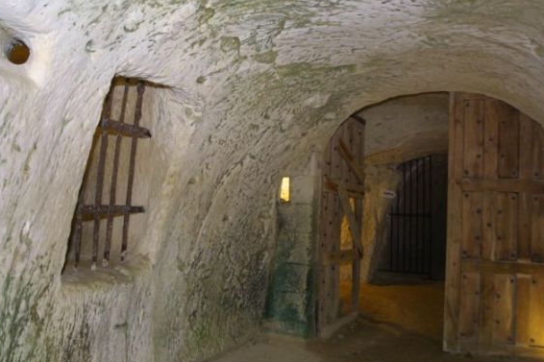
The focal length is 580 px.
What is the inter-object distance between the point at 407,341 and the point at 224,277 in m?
2.14

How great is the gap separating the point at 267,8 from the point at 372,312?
4995mm

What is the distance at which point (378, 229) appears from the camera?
10.1 metres

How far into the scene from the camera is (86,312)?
9.58ft

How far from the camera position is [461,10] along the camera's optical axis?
9.71ft

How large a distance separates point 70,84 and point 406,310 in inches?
232

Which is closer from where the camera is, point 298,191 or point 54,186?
point 54,186

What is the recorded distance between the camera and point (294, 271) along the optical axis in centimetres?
533

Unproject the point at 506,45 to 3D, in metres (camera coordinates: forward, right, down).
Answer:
(3.41, 1.37, -0.79)

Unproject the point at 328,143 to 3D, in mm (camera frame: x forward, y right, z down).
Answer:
(5564, 536, -358)

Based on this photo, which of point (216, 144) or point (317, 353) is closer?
point (216, 144)

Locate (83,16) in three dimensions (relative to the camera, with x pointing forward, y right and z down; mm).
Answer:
(2111, -687, -598)

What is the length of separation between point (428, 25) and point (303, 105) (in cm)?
141

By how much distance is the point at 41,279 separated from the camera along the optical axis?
2515mm

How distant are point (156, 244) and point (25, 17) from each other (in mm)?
1901

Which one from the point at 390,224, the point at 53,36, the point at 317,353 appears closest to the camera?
the point at 53,36

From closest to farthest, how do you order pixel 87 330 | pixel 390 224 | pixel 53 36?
pixel 53 36, pixel 87 330, pixel 390 224

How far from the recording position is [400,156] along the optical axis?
9020 mm

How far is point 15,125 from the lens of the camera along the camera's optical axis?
2.04 m

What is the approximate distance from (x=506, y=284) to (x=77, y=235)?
364 centimetres

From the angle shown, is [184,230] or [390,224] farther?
[390,224]

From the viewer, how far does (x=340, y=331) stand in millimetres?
5748

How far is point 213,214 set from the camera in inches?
164
